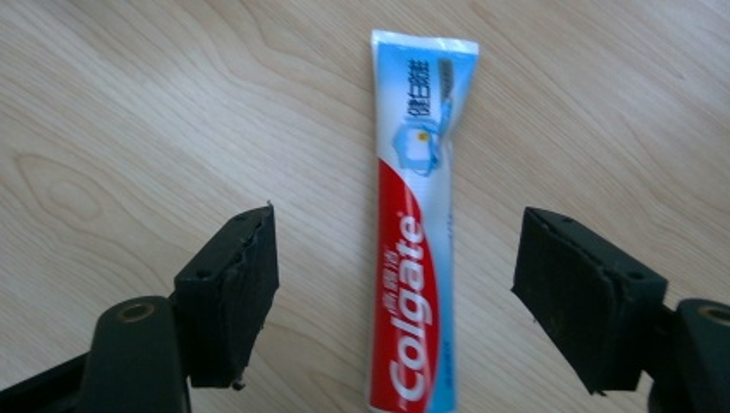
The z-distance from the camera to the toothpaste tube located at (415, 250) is 155 mm.
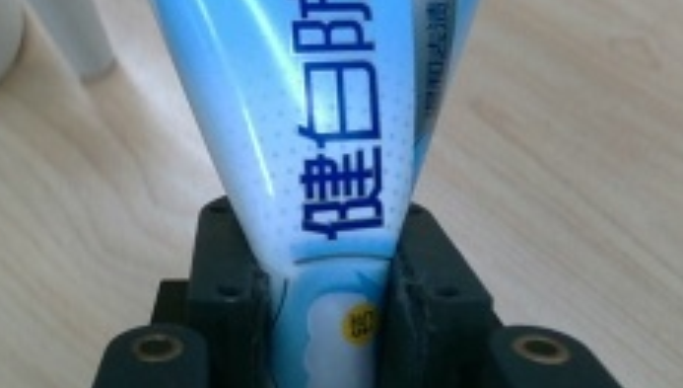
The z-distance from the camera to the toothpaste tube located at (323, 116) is 78 mm.
